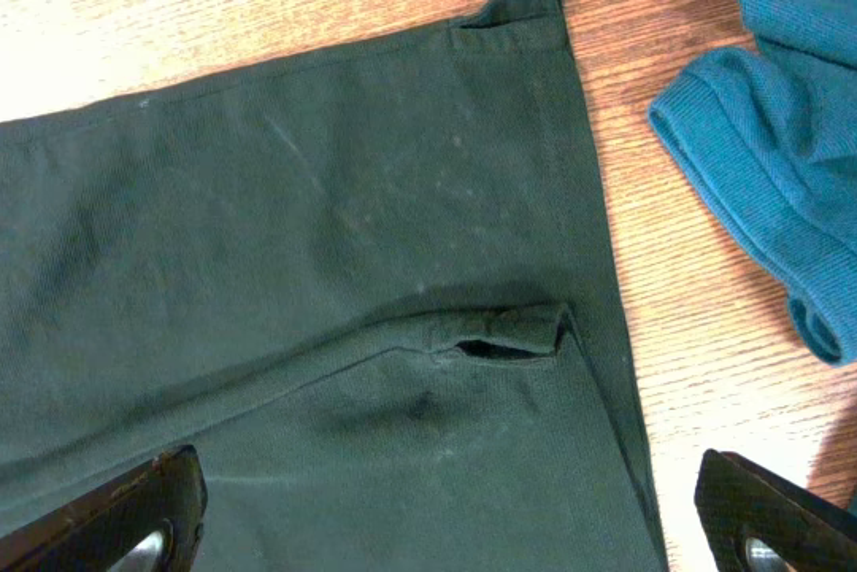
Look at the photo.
**Question:** Does the end effector have to travel left to line up with the fabric at [818, 132]?
Options: No | Yes
**Answer:** No

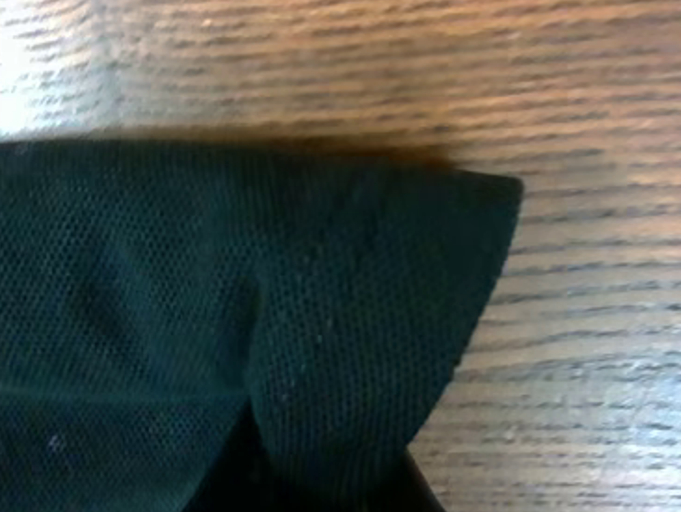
**Question:** Does the end effector have to travel left to line up with the black fabric at [28, 311]?
Options: No | Yes
**Answer:** Yes

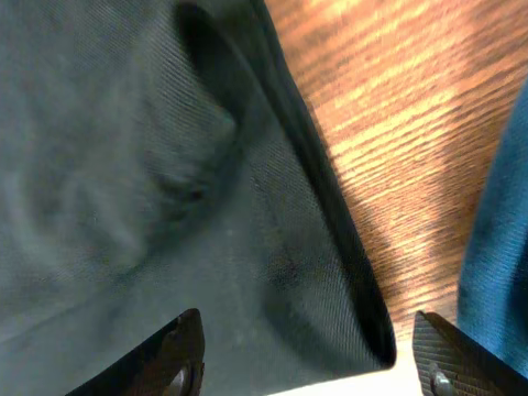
**Question:** Does the end effector have to travel left to line up with the black fabric at [86, 125]?
Options: No | Yes
**Answer:** Yes

